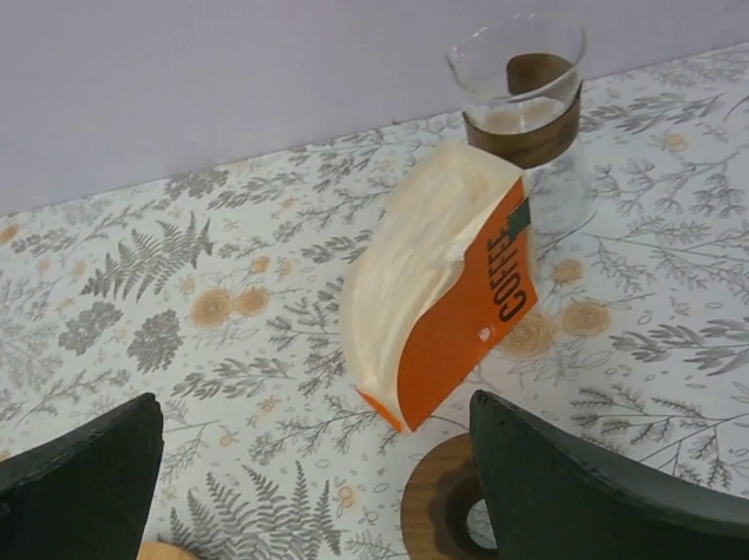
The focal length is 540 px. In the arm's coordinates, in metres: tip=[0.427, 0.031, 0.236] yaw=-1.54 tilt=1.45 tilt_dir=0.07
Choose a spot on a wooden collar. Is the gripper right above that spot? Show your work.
Wooden collar: at (528, 144)
Where the gripper would land: (441, 548)
Gap right in the picture ≈ 0.093 m
Gap up in the picture ≈ 0.205 m
Picture right, in the arm's axes = (cos(yaw), sin(yaw)) = (cos(-1.54), sin(-1.54)) = (0.031, -1.000)
Picture up, in the arm's axes = (-sin(yaw), cos(yaw)) = (1.000, 0.031)
Move = gap right × picture right + gap up × picture up = 0.093 × (0.031, -1.000) + 0.205 × (1.000, 0.031) = (0.208, -0.087) m
Goal = tip + move = (0.427, 0.031) + (0.208, -0.087) = (0.635, -0.056) m
Distance to move = √(0.208² + (-0.087)²) = 0.225 m
Lined up (within 0.02 m)? 0.225 ≥ 0.02, so no
